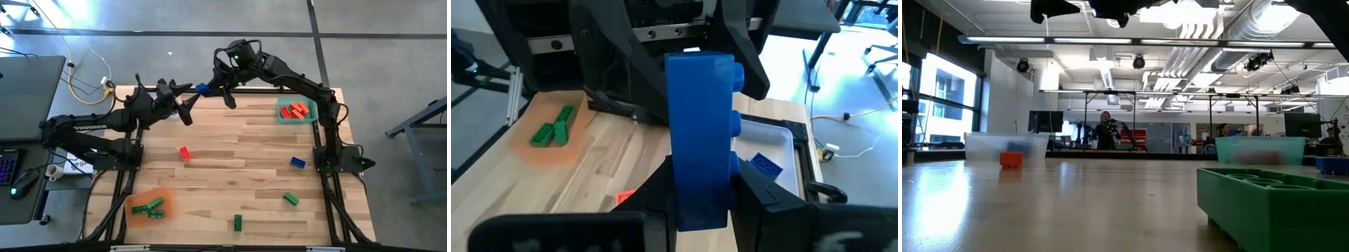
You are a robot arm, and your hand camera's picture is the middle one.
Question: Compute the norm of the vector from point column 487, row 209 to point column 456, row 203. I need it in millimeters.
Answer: Approximately 65 millimeters.

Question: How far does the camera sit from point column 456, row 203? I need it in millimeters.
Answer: Point column 456, row 203 sits about 439 millimeters away.

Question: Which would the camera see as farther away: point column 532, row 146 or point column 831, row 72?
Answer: Farther: point column 831, row 72

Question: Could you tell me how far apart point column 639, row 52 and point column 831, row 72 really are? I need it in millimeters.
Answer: That's roughly 2815 millimeters.

